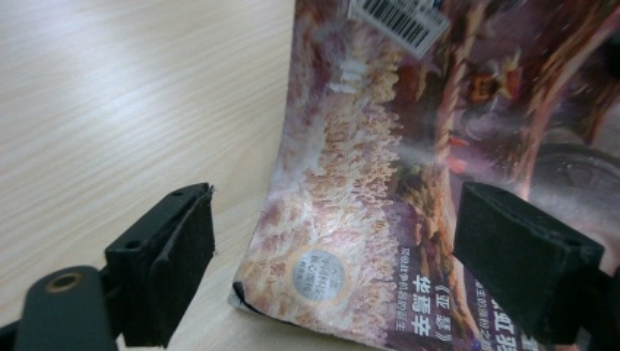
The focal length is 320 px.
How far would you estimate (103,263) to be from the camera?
15.5 centimetres

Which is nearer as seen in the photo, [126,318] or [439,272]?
[126,318]

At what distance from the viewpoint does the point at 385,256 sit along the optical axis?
156 millimetres

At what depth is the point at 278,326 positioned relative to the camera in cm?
13.8

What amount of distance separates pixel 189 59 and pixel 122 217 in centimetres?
14.2

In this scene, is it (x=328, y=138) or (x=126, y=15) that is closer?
(x=328, y=138)

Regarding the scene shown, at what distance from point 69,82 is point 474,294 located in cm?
29.9

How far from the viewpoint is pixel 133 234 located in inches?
2.74

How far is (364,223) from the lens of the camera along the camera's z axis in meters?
0.166

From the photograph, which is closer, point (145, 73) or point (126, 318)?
point (126, 318)

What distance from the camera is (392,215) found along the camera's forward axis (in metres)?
0.168

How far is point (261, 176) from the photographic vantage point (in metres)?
0.185

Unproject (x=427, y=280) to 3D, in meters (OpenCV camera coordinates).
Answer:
(0.055, 0.049, 0.149)

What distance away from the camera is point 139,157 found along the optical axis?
0.636ft

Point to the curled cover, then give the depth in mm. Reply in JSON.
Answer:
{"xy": [410, 183], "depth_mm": 175}

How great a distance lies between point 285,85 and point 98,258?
157 mm

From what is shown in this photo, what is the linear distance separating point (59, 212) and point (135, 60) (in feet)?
0.454

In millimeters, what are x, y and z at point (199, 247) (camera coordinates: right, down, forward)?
(-31, 20, 88)
